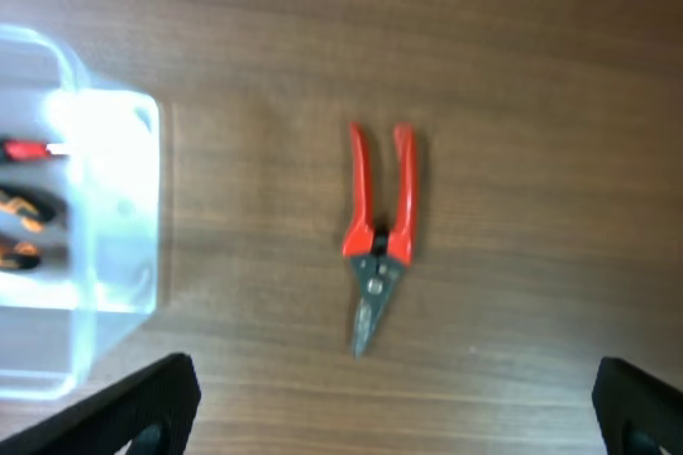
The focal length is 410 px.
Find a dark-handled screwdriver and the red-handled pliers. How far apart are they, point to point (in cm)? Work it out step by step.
Dark-handled screwdriver: pixel (19, 202), depth: about 27.2 cm
Red-handled pliers: pixel (377, 248), depth: about 29.5 cm
Offset across the image: about 24.1 cm
Depth offset = 29.5 - 27.2 = 2.3 cm
Straight-line distance = sqrt(offset across the image^2 + depth offset^2) = sqrt(24.1^2 + 2.3^2) = 24.2 cm
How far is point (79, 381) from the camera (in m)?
0.31
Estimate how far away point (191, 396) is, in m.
0.09
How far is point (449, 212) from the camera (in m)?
0.31
